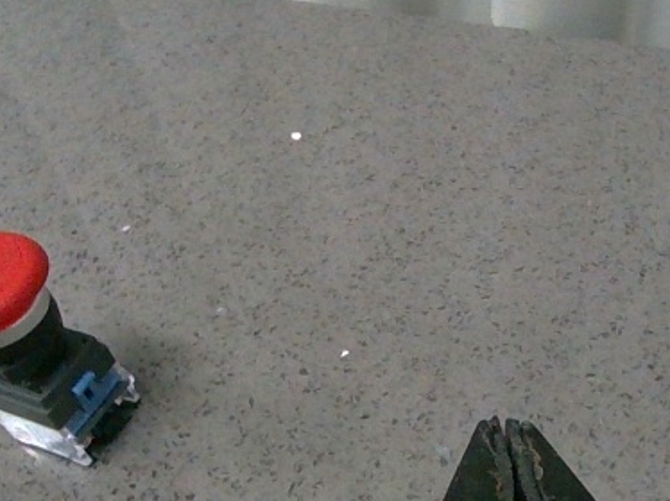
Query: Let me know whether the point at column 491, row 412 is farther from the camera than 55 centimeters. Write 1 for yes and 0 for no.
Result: 0
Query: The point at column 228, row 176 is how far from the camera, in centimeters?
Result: About 36.2 centimeters.
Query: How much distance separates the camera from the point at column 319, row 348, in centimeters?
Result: 27.6 centimeters or so.
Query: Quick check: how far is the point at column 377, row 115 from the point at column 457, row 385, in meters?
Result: Approximately 0.178 meters.
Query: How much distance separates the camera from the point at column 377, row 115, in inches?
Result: Roughly 15.1 inches from the viewpoint.
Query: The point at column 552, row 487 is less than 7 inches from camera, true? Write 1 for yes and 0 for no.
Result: 1
